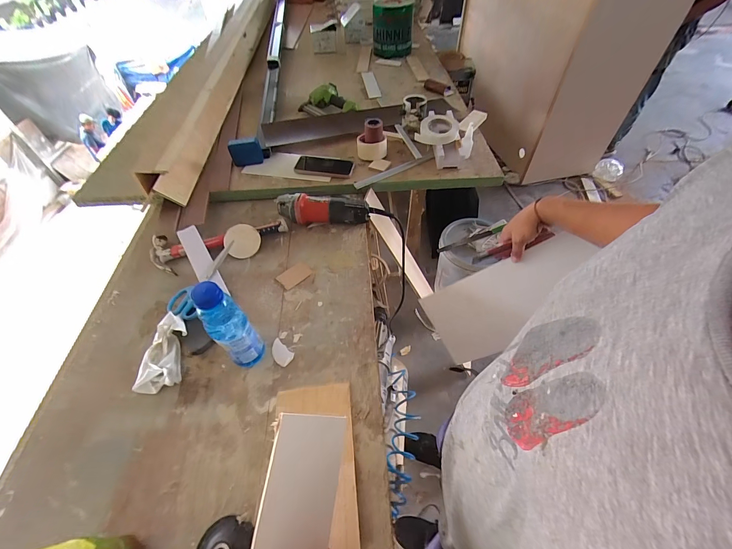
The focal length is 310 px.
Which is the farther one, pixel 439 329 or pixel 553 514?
pixel 439 329

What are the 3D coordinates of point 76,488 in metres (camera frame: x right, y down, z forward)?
(-0.450, 0.332, 0.489)

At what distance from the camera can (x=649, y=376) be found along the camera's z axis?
168 mm

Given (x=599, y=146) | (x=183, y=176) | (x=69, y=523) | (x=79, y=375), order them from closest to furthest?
(x=69, y=523), (x=79, y=375), (x=183, y=176), (x=599, y=146)

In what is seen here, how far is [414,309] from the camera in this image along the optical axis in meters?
1.639

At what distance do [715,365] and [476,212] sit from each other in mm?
1780

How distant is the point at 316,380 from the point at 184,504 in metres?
0.262

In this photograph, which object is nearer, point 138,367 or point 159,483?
point 159,483

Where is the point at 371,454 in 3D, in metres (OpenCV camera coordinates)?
(0.010, 0.288, 0.503)

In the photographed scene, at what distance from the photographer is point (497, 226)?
1428 millimetres

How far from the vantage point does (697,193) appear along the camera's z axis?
223 mm

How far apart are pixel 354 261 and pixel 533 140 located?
229.0 centimetres

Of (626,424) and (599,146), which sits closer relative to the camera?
(626,424)

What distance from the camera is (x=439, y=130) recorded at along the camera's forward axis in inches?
38.55

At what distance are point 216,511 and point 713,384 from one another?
0.587 m

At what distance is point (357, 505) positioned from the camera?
463 mm

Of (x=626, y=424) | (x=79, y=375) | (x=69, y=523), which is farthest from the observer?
(x=79, y=375)

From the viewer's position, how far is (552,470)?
198 millimetres

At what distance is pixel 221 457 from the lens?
51.5 centimetres

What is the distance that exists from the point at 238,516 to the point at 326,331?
0.318 meters

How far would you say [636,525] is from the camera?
0.475 feet

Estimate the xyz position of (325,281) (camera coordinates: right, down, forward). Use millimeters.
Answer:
(-94, 16, 727)

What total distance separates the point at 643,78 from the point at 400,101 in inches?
70.57
